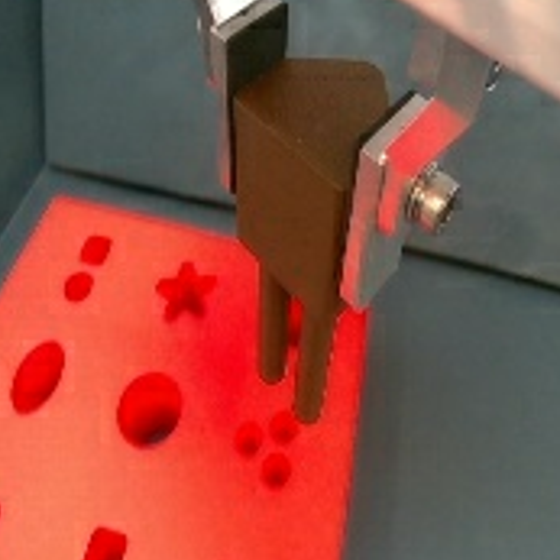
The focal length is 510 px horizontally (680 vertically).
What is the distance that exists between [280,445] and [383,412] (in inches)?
3.87

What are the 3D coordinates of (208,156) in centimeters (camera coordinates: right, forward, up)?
(-5.9, 42.4, 7.6)

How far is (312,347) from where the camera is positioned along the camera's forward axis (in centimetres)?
16.2

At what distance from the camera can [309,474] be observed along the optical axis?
26.2 centimetres

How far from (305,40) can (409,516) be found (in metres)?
0.275

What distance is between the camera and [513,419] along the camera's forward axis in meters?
0.340

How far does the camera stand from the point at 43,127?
0.454 m

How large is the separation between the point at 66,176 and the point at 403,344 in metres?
0.307

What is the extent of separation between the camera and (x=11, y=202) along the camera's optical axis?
41.9cm

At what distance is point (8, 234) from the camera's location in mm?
410

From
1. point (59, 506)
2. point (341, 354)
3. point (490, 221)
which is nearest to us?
point (59, 506)

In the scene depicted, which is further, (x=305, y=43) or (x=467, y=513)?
(x=305, y=43)

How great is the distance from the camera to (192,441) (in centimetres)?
26.9

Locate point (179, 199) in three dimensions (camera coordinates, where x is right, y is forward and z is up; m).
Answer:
(-0.086, 0.438, 0.052)

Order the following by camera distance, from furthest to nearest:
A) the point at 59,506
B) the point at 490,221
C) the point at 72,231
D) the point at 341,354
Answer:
the point at 490,221
the point at 72,231
the point at 341,354
the point at 59,506

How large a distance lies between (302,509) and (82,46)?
0.346 meters

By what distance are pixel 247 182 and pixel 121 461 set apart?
0.170 meters

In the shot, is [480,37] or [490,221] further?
[490,221]

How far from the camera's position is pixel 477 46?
0.243ft

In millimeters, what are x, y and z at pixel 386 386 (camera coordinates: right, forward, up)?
(74, 350, -56)

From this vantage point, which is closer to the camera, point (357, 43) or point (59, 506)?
point (59, 506)

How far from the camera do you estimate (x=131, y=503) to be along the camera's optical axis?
0.822 feet

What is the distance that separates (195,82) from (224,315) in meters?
0.178
